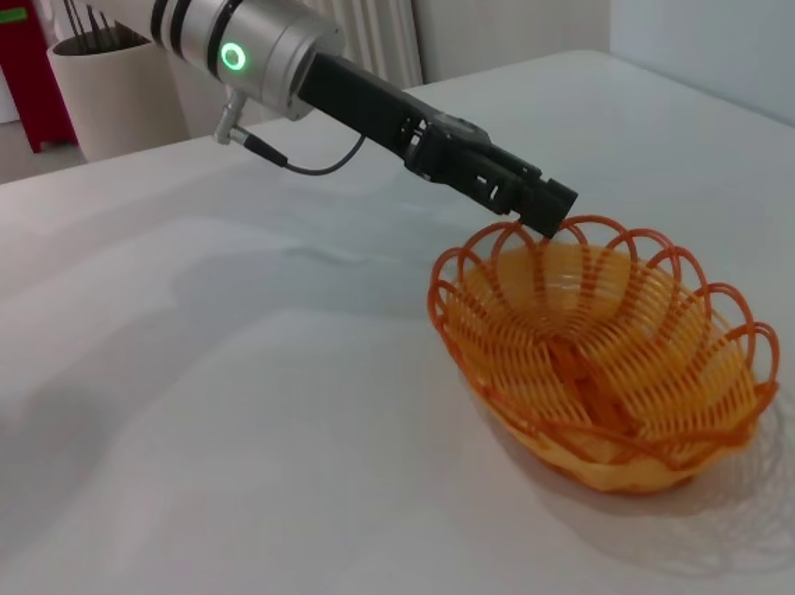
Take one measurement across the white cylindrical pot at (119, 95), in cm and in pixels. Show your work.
Physical size ≈ 24.4 cm
Edges: (65, 104), (168, 67)
Apparent size = √((168 - 65)² + (104 - 67)²) = 109 px
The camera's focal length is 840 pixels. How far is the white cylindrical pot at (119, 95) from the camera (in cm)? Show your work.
Distance = focal length × physical size / apparent size = 840 × 24.4 / 109 = 188.0 cm
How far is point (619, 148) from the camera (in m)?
0.64
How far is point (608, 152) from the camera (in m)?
0.64
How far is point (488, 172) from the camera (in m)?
0.40
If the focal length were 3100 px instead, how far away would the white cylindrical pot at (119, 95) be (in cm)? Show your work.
Distance = focal length × physical size / apparent size = 3100 × 24.4 / 109 = 693.9 cm
